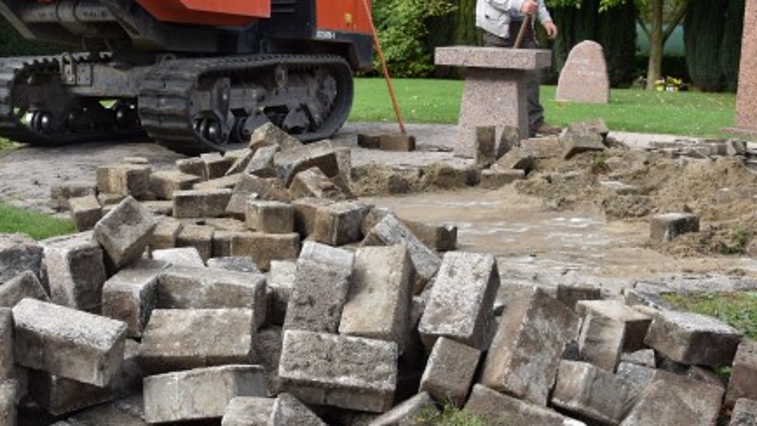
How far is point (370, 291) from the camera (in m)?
3.232
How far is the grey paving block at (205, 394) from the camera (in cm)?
291.4
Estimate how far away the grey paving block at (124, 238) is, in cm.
359.6
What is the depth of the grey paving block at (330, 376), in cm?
298.0
